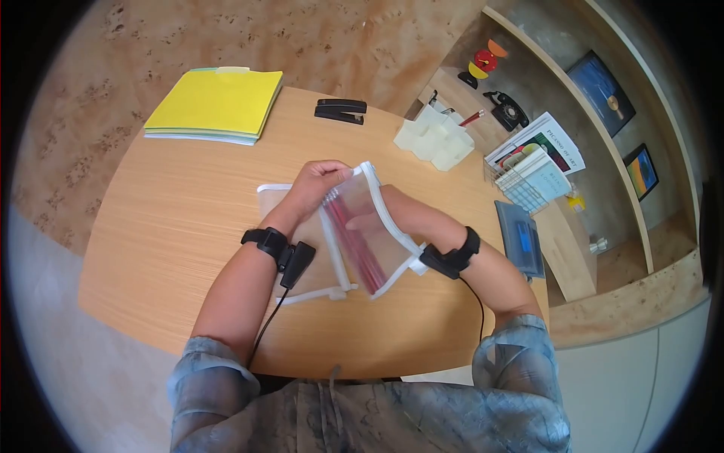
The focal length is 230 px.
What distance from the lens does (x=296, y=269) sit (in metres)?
0.324

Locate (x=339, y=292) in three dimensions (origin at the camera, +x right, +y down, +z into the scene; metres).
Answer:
(-0.038, 0.088, 0.345)

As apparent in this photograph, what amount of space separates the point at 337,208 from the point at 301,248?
9.7cm

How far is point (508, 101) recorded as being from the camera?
2.810 ft

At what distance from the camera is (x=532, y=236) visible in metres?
0.582

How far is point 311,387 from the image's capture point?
25.3 cm

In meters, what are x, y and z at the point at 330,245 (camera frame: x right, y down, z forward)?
(-0.055, 0.018, 0.382)

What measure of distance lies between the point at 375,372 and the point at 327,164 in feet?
1.141

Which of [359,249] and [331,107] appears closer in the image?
[359,249]

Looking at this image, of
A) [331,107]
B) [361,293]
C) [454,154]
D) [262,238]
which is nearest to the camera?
[262,238]

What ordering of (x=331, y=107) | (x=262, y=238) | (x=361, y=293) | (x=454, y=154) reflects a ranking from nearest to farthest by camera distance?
(x=262, y=238)
(x=361, y=293)
(x=331, y=107)
(x=454, y=154)

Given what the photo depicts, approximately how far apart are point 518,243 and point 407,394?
0.523 metres

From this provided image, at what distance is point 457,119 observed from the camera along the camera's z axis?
493 millimetres

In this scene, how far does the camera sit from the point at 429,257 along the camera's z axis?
0.356 m

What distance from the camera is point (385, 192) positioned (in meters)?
0.334

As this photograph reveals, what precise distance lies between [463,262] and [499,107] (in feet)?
3.260

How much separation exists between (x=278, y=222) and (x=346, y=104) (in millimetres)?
338

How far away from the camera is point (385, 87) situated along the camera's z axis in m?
1.141

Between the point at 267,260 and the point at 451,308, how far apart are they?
346 millimetres

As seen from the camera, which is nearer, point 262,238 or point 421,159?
point 262,238

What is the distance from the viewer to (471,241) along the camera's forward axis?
0.297 metres

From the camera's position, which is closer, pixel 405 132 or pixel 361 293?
pixel 361 293

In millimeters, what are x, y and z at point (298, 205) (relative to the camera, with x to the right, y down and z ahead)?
(-94, -43, 321)
